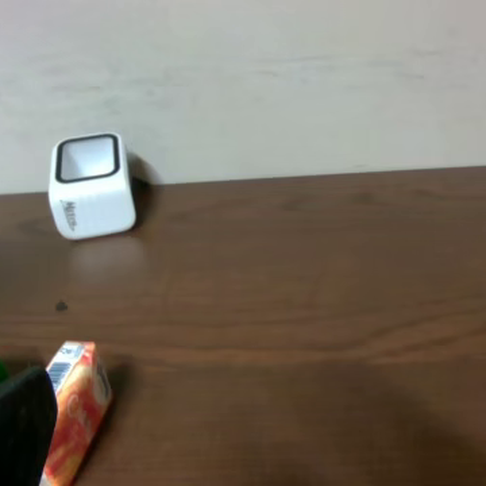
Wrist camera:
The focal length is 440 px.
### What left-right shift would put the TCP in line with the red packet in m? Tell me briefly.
It comes to 0.114 m left.

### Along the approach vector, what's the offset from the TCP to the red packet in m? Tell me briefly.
0.130 m from the fingertips.

